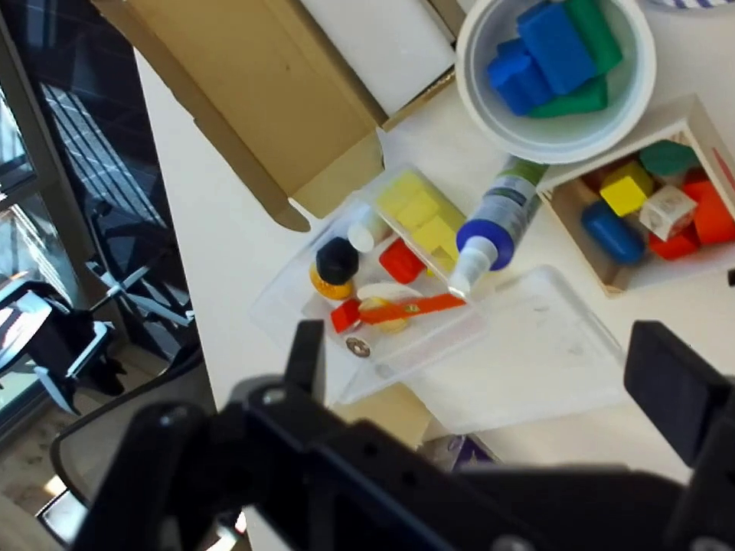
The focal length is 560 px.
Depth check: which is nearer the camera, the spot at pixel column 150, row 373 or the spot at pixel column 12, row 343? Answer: the spot at pixel column 12, row 343
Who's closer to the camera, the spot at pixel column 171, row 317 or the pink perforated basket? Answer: This photo doesn't show any pink perforated basket.
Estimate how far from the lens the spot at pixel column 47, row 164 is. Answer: approx. 9.3 feet
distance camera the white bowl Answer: approx. 1.6 feet
